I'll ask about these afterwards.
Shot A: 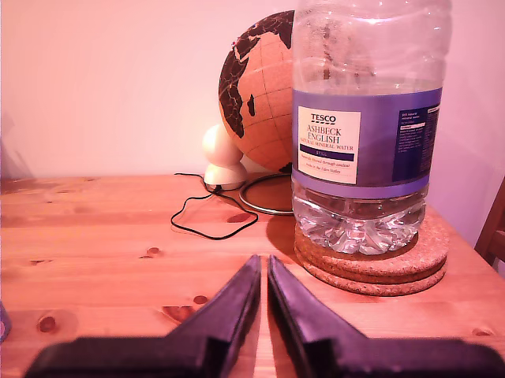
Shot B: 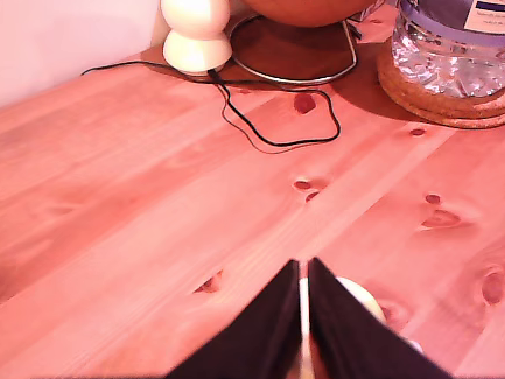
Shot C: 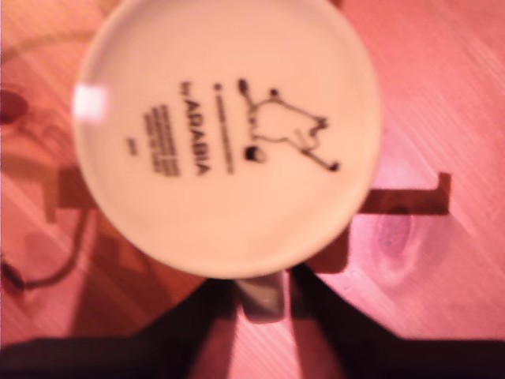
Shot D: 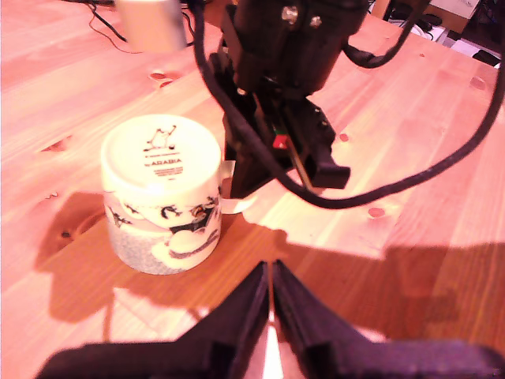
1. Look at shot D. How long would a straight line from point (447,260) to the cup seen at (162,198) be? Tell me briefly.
The Euclidean distance from point (447,260) to the cup seen at (162,198) measures 0.241 m.
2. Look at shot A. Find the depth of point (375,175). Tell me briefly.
The distance from the camera to point (375,175) is 0.343 m.
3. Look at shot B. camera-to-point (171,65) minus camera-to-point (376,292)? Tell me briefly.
How much farther point (171,65) is than point (376,292) from the camera: 0.202 m.
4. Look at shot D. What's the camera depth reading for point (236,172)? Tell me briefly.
The distance from the camera to point (236,172) is 0.238 m.
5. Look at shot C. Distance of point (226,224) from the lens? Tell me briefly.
The camera sees point (226,224) at a depth of 0.085 m.
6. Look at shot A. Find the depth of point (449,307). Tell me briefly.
The range from the camera to point (449,307) is 0.360 m.
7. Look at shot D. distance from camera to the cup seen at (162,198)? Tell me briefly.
The cup seen at (162,198) sits 0.198 m from the camera.
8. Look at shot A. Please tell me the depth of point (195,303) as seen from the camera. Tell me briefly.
The distance from the camera to point (195,303) is 0.387 m.
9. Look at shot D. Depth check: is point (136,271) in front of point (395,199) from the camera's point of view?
Yes
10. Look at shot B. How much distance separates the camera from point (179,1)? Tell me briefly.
The distance from the camera to point (179,1) is 0.583 m.
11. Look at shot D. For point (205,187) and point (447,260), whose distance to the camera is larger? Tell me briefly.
Ranking point (205,187) and point (447,260) by depth, the farther comes out as point (447,260).
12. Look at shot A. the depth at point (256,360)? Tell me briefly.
The range from the camera to point (256,360) is 0.308 m.
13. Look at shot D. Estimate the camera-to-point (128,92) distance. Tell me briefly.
Point (128,92) lies at roughly 0.380 m from the camera.
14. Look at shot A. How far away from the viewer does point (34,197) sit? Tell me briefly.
The camera sees point (34,197) at a depth of 0.694 m.
